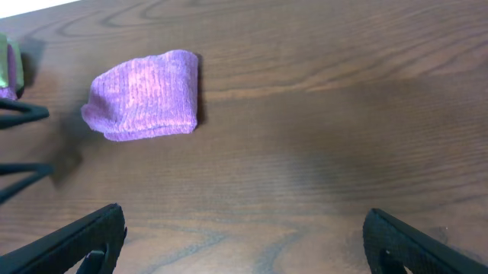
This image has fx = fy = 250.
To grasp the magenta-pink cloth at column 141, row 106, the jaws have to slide left.
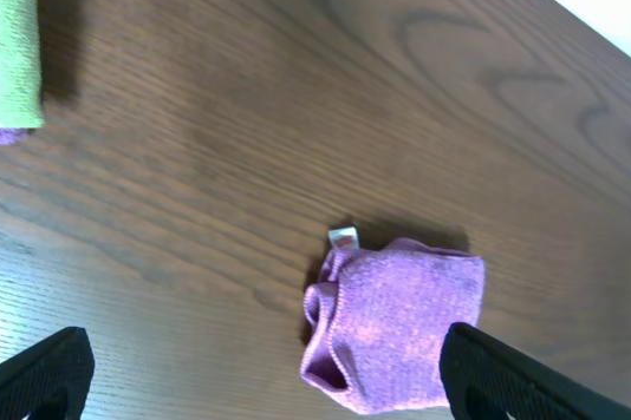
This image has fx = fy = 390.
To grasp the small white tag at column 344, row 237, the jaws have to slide right.
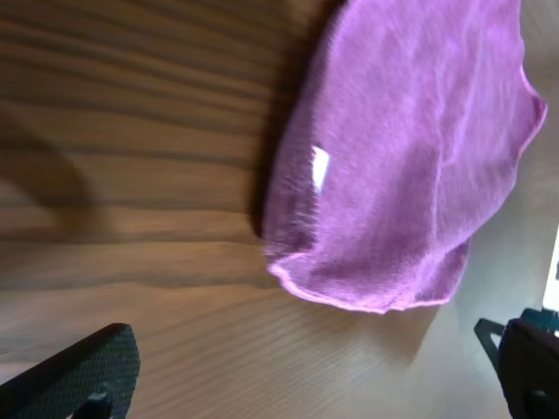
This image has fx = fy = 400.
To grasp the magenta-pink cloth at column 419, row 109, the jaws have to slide right.
